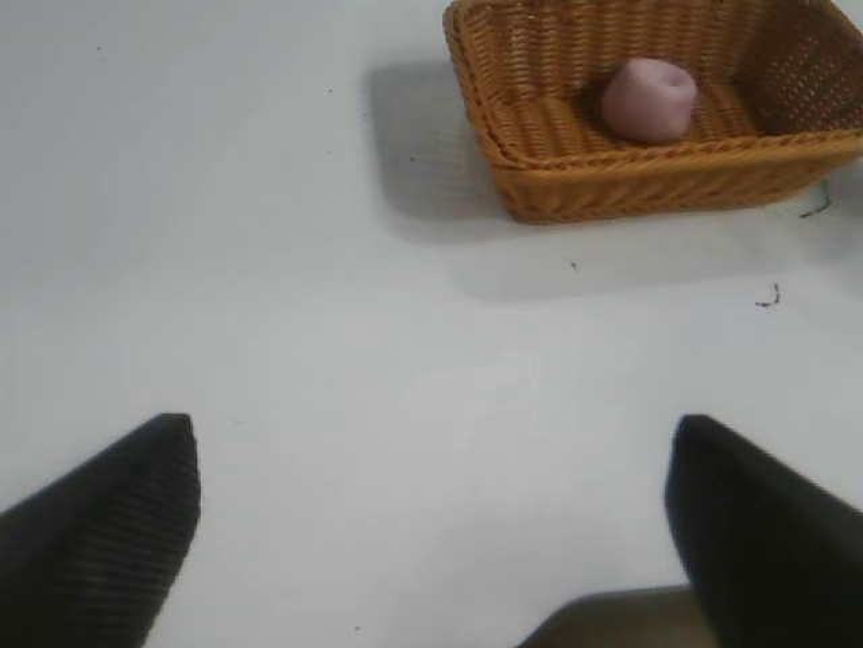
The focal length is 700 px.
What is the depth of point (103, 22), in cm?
54.9
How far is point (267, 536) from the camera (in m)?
0.322
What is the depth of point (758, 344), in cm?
39.1
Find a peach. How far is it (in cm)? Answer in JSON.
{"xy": [647, 99], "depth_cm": 45.4}
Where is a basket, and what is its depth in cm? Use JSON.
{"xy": [538, 168], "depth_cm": 36.5}
